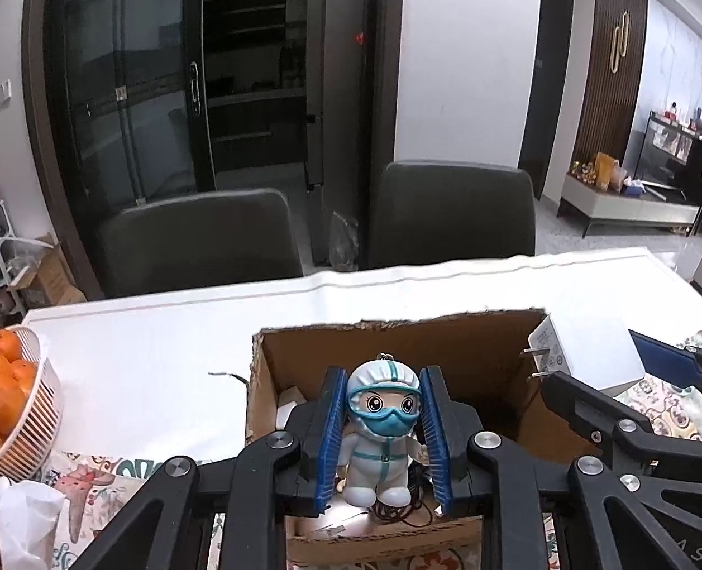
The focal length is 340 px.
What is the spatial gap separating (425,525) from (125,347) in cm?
44.4

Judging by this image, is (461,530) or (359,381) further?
(461,530)

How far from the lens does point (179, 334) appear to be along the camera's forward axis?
441mm

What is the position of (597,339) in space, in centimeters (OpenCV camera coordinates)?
(10.9, 2.4, 12.3)

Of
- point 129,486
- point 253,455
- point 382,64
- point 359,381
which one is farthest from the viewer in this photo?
point 382,64

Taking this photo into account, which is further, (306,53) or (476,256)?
(306,53)

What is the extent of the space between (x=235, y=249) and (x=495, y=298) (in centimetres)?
43.0

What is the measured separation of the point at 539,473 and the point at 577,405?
0.174ft

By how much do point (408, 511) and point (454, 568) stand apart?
69 mm

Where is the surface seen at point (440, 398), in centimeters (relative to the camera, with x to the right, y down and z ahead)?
(2.6, 3.4, 9.6)

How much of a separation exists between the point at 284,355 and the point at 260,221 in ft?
1.191

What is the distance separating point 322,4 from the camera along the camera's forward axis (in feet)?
3.395

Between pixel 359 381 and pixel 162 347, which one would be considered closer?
pixel 359 381

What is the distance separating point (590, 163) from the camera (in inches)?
82.80

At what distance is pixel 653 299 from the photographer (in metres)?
0.475

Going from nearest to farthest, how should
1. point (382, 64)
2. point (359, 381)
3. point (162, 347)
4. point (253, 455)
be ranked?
1. point (253, 455)
2. point (359, 381)
3. point (162, 347)
4. point (382, 64)

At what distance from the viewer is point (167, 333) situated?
1.450ft

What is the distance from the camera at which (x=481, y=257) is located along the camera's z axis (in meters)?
0.725

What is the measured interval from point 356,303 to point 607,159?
2499 mm

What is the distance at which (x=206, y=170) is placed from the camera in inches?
49.81

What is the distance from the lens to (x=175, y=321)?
0.462m

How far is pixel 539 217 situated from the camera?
7.812 feet

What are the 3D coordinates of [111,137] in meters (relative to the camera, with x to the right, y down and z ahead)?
(-1.017, -0.612, 1.080)
